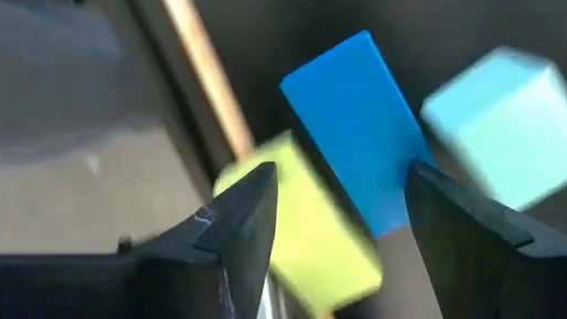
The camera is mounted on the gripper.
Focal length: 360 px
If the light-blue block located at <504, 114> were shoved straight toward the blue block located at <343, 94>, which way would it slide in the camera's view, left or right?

Left.

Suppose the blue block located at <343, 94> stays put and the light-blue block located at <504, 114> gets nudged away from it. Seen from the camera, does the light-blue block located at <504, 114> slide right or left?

Right.

